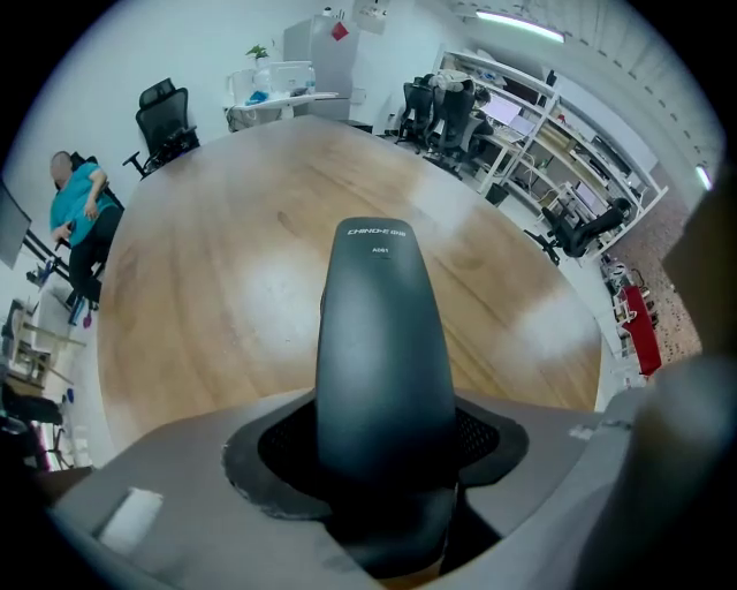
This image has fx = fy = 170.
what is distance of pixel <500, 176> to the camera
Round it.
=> 1.7 m
